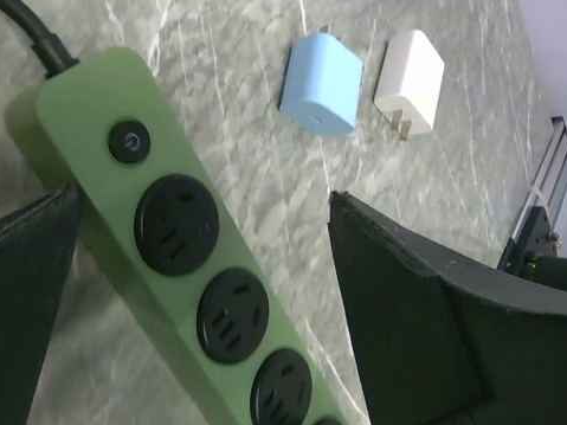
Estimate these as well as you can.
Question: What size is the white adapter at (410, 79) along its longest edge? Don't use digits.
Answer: Seven centimetres.

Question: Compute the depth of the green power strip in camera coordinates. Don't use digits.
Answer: Fifteen centimetres.

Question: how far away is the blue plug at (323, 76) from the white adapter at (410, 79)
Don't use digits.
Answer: Ten centimetres.

